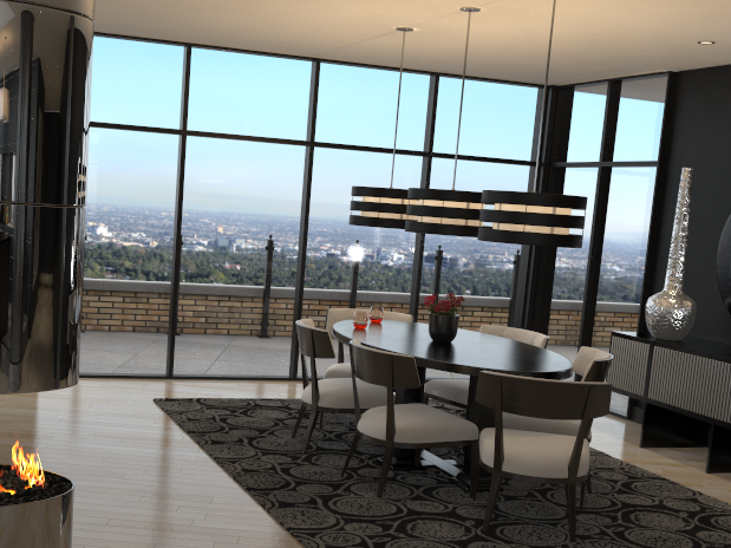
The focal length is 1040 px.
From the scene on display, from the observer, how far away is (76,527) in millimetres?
4626

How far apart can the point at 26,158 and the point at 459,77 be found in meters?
6.61

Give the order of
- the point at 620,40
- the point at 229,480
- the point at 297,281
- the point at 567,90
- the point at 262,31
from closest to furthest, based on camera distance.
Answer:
1. the point at 229,480
2. the point at 620,40
3. the point at 262,31
4. the point at 297,281
5. the point at 567,90

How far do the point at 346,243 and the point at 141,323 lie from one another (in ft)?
6.29

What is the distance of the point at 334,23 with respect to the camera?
23.2 ft

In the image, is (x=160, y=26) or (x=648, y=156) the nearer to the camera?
(x=160, y=26)

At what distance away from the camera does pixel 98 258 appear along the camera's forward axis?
328 inches

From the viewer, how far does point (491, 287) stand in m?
9.72

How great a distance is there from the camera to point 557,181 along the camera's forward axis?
9.66 meters

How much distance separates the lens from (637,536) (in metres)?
5.24

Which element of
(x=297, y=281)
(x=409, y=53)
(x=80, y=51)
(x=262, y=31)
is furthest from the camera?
(x=297, y=281)

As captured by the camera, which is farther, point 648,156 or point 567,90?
point 567,90

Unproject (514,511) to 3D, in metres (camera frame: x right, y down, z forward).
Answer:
(0.78, 1.25, 5.49)

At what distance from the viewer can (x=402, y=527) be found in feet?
16.6

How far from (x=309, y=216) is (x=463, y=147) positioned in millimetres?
1560

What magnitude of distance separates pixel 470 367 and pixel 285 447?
1.59m

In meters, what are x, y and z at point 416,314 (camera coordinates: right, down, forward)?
(0.45, 0.37, 9.40)

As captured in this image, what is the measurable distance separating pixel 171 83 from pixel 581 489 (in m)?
4.76

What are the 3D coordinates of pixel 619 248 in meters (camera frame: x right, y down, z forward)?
(2.08, -0.20, 8.80)

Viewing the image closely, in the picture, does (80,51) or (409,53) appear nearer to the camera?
(80,51)

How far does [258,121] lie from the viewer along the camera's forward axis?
8738 millimetres

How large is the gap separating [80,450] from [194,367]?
2.73 meters

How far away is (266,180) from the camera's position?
881 centimetres
